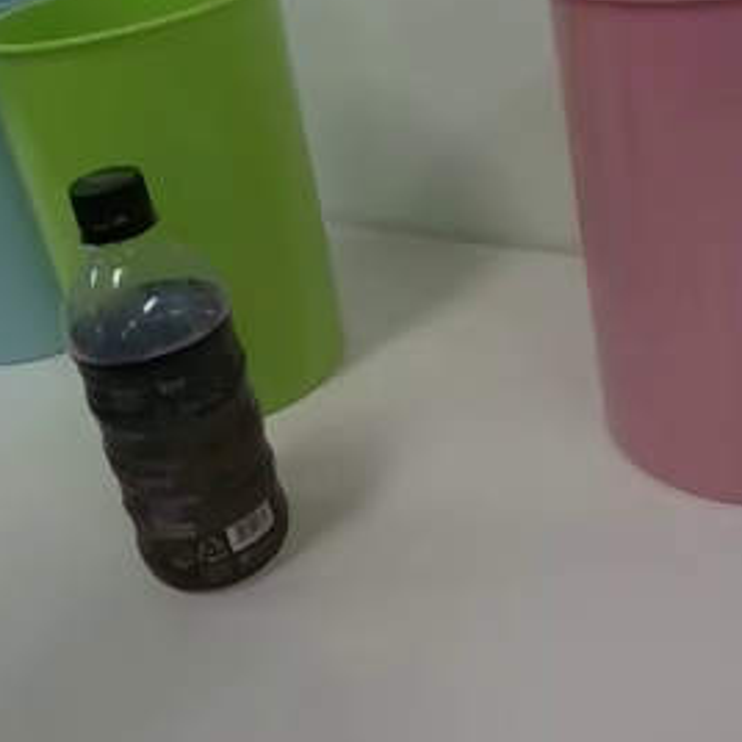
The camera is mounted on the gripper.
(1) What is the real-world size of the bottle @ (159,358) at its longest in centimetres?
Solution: 18.7 cm
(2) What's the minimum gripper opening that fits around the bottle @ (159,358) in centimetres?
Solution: 6.4 cm
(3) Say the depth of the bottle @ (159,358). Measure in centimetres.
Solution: 42.5 cm
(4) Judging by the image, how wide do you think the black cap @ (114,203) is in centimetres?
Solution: 2.9 cm
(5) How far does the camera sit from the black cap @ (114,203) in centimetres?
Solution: 41.4 cm
